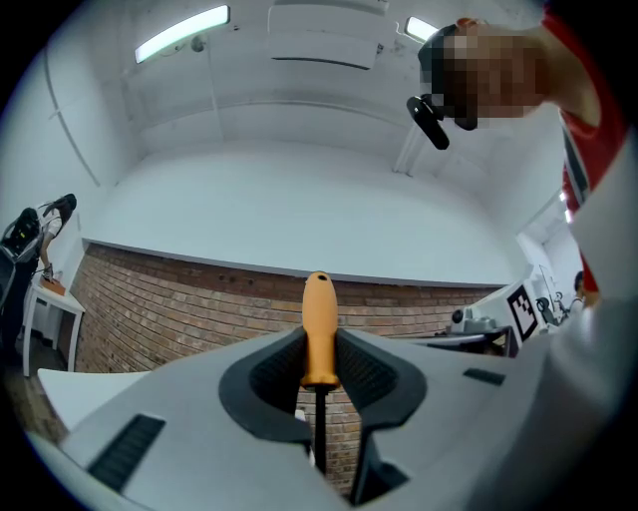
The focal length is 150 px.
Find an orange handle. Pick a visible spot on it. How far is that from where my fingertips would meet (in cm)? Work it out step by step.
Where the fingertips would meet: at (330, 324), depth: about 11.0 cm
Orange handle: at (320, 311), depth: about 11.0 cm
Forward = object depth - fingertip depth = 11.0 - 11.0 = 0.0 cm
Right of the fingertips: about -0.8 cm
Down from the fingertips: about -1.0 cm
Straight-line distance = sqrt(forward^2 + right^2 + down^2) = sqrt(0.0^2 + (-0.8)^2 + (-1.0)^2) = 1.3 cm
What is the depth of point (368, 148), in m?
1.655
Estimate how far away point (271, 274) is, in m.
0.890
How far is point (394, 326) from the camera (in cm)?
81.9
